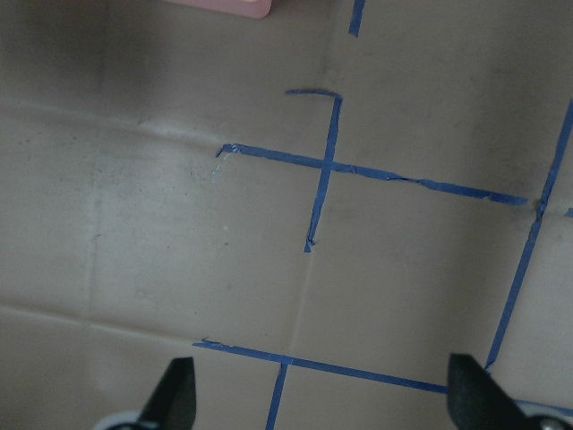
Query: How far away from the viewer does point <288, 132> sit, in cm? Return JSON.
Result: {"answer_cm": 44.5}
Query: Checking: how far is point <389, 144> from my camera right now, in cm? Return JSON.
Result: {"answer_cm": 44.4}
Query: Could you estimate how far point <477, 245> is from the camera, in cm? Return JSON.
Result: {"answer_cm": 46.4}
Query: how far apart point <208, 248> and point <136, 264>
Give it in cm. Return JSON.
Result: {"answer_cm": 8.7}
Query: What's the distance from my viewpoint to point <136, 264>, in cm? Return JSON.
Result: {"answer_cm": 48.4}
